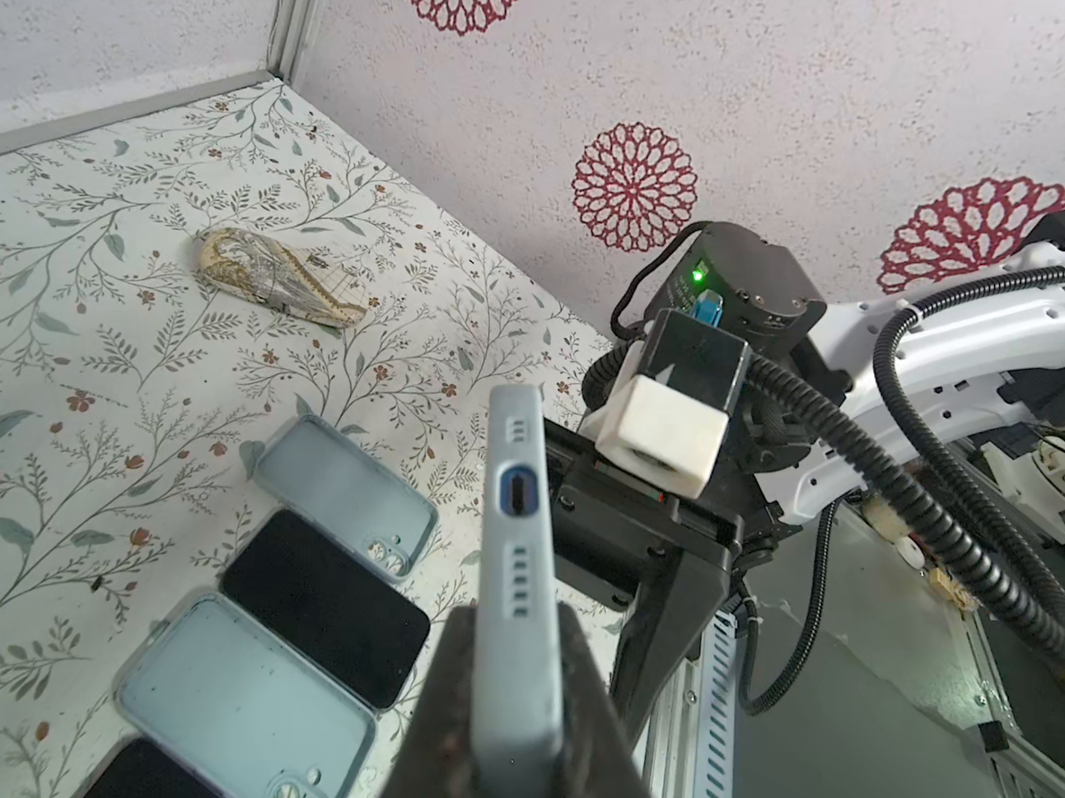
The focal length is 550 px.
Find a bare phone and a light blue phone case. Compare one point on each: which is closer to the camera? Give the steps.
Bare phone: at (516, 679), depth ≈ 6.7 cm
Light blue phone case: at (241, 709), depth ≈ 34.1 cm
Compare the depths: 6.7 < 34.1
Answer: bare phone
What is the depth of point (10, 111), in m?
0.53
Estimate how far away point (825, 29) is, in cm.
60.5
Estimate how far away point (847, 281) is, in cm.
72.8
